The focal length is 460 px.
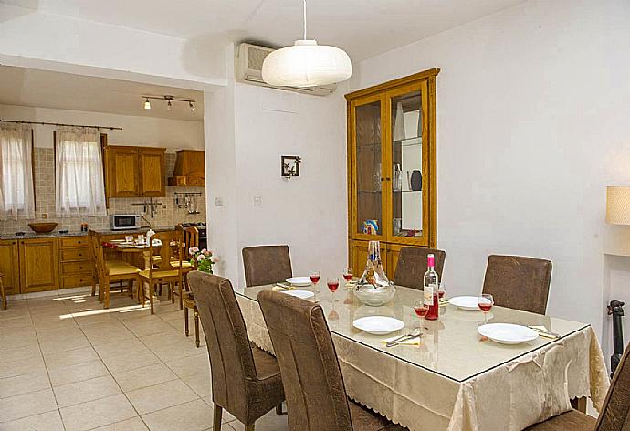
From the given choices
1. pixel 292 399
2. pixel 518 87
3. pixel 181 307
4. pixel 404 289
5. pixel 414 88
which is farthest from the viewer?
pixel 181 307

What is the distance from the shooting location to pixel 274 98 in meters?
4.53

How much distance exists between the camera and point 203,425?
2875 millimetres

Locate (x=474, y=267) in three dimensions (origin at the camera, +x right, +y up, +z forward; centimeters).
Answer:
(134, -43, 387)

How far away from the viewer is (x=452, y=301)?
98.7 inches

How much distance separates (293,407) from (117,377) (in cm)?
238

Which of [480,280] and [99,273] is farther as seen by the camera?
[99,273]

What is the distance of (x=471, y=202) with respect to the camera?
3871 mm

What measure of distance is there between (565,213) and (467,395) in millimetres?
2222

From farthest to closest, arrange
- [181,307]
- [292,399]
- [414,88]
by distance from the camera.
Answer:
[181,307] → [414,88] → [292,399]

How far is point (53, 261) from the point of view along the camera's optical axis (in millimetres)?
6738

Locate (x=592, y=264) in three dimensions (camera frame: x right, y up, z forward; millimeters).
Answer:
(1865, -329, 3105)

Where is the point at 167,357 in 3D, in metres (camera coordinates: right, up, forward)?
(-1.32, -1.28, 4.14)

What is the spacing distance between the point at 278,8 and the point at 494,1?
5.24 feet

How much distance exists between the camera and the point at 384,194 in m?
4.56

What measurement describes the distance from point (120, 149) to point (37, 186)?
1298mm

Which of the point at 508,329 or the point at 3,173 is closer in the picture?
the point at 508,329

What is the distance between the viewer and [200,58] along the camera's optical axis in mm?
4234

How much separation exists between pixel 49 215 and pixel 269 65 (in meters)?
5.84

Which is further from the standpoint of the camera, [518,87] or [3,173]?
[3,173]

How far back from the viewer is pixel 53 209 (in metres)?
7.03

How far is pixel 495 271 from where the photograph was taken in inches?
111

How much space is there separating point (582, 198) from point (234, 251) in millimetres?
2903
